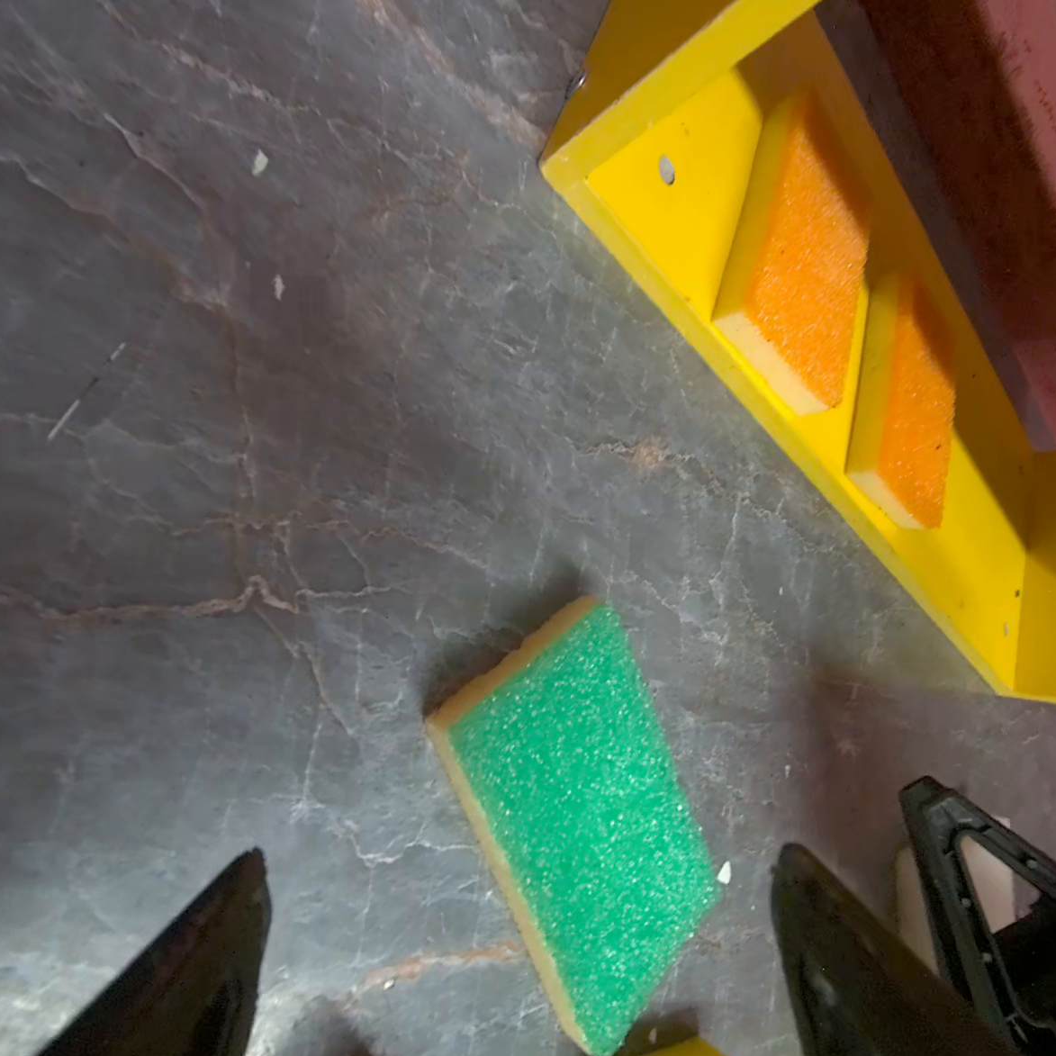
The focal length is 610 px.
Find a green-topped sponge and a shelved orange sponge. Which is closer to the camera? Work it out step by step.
Green-topped sponge: at (548, 740), depth: about 18.2 cm
Shelved orange sponge: at (794, 267), depth: about 25.1 cm
Depths: 18.2 < 25.1
Closer to the camera: green-topped sponge
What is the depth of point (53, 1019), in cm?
12.4
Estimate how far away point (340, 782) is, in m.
0.162
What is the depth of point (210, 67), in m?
0.149
